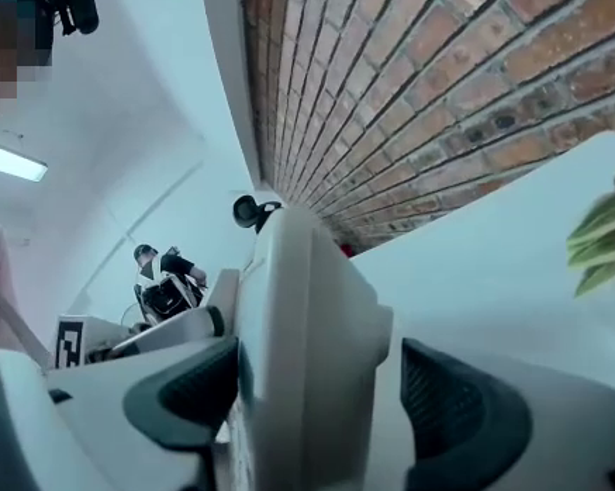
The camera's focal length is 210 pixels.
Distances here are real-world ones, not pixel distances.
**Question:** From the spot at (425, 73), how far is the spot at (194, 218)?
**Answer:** 94.0 inches

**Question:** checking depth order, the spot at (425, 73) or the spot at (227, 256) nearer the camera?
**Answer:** the spot at (425, 73)

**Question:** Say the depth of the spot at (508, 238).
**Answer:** 5.8 inches

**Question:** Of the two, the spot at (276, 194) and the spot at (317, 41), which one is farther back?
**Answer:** the spot at (276, 194)

